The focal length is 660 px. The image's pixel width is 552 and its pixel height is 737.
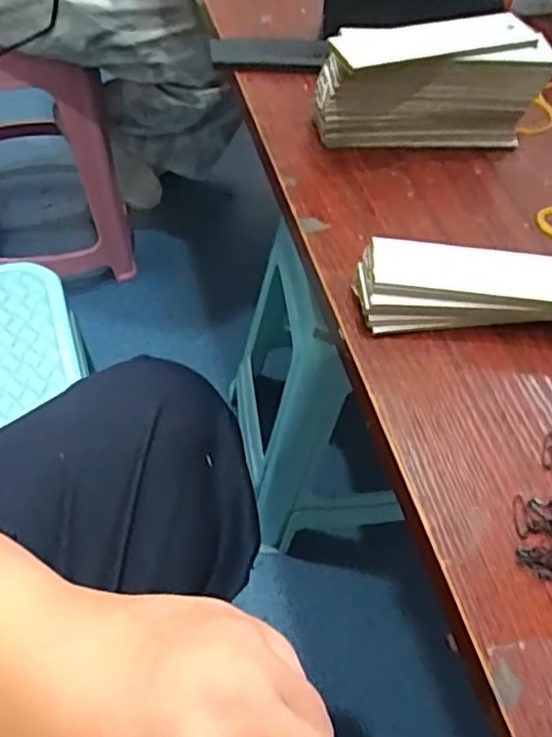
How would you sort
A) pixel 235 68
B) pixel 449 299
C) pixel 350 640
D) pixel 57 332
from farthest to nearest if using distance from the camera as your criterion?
pixel 350 640 → pixel 57 332 → pixel 235 68 → pixel 449 299

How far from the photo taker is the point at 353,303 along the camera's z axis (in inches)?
12.97

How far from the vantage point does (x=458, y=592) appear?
0.244 metres

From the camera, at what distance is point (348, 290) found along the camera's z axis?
13.24 inches

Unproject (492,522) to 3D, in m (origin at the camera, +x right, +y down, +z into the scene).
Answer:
(0.087, 0.062, 0.262)

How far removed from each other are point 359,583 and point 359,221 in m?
0.744

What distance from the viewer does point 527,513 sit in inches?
10.51

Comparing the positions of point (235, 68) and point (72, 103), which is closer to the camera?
point (235, 68)

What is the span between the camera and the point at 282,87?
0.444m

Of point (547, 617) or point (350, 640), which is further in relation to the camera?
point (350, 640)

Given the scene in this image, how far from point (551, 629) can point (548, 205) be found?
0.258 m

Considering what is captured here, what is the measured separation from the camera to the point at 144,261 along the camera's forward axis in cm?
138.8

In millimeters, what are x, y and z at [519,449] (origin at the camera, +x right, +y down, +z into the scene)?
(105, 35, 284)

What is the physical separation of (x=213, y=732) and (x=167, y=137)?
1091 mm

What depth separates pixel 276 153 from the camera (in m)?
0.401

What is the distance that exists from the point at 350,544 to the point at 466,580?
0.786 metres

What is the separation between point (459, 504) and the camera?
26.3 cm

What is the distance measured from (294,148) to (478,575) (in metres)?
0.273

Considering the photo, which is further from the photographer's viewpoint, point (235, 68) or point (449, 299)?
point (235, 68)

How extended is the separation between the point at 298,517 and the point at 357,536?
13.0 centimetres

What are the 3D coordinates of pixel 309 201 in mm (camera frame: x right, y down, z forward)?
(18, -93, 371)

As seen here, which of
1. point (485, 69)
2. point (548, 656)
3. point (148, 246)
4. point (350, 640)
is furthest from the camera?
point (148, 246)

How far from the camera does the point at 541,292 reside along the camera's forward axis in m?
0.316
